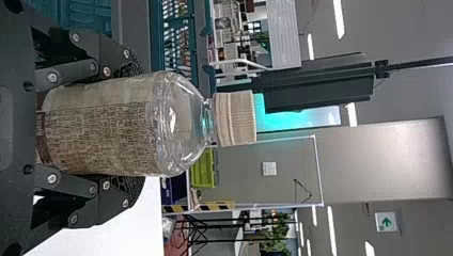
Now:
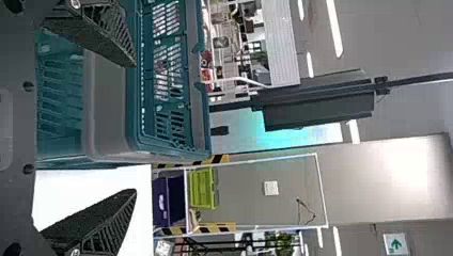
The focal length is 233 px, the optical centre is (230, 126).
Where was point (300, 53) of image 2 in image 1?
[301, 34]
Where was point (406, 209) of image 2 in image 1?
[398, 189]
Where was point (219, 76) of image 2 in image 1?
[221, 57]
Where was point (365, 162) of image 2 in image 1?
[362, 145]
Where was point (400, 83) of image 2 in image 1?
[399, 67]
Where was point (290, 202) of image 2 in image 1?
[287, 181]
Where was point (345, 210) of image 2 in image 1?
[340, 190]
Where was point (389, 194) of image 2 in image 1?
[383, 175]
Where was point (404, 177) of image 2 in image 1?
[398, 159]
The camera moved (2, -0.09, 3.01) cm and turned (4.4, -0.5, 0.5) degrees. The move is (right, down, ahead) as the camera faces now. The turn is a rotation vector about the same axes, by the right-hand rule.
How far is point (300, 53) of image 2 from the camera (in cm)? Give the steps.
Same point in image 1: (301, 34)
Lens distortion: small
Corrected for the turn = (301, 34) rotated by (-4.4, 0.5, -0.5) degrees = (301, 53)
Shift in x = 301 − 300 = 1 px, too small to triangulate
Depth ≈ 588.4 cm
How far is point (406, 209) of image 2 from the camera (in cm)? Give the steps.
Same point in image 1: (398, 189)
Lens distortion: small
Corrected for the turn = (398, 189) rotated by (-4.4, 0.5, -0.5) degrees = (406, 208)
Shift in y = 208 − 209 = -1 px, too small to triangulate
Depth ≈ 191.9 cm
